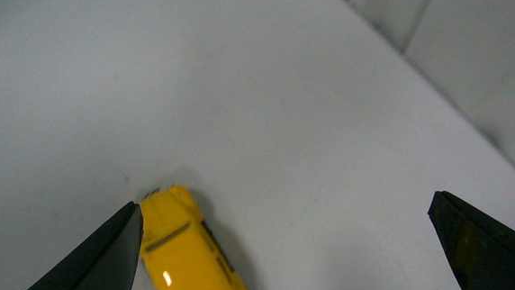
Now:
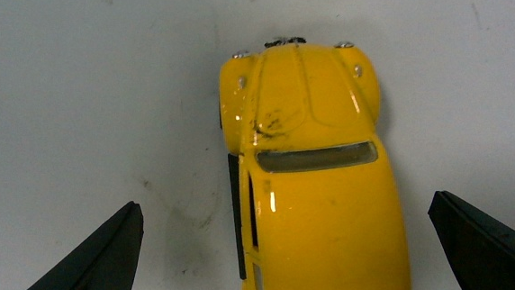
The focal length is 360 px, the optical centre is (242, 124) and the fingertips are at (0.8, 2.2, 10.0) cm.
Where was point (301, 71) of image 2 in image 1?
[154, 208]
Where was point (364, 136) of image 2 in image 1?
[187, 220]
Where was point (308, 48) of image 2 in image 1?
[156, 195]
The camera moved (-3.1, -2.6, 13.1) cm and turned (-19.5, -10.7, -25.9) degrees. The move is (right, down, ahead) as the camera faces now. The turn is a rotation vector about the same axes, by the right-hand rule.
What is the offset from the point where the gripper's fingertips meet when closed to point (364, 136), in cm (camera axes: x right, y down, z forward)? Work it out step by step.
In image 1: (187, 220)
Lens distortion: small
With the camera's turn undone = (187, 220) rotated by (19.5, 10.7, 25.9) degrees = (246, 81)
Disparity in x = 246 - 364 = -118 px
Pixels from centre = 246 - 242 = 4 px
Depth = (focal length · move right - pixels from centre · move ahead) / disparity = (360 · (-3.1) - 4 · 13.1) / (-118) = (-1116 - 52.4) / (-118) = -1168.4 / (-118) = 9.9 cm
Right of the camera = (x - centre x) · depth / focal length = (364 - 242) · 9.9 / 360 = 3.4 cm
Down from the camera = (y - centre y) · depth / focal length = (136 - 124) · 9.9 / 360 = 0.3 cm
Offset = (right, down, depth) - fingertips = (3.4, 0.3, 9.9) - (0.8, 2.2, 10.0) = (2.6, -1.9, -0.1) cm
Between the fingers? maybe
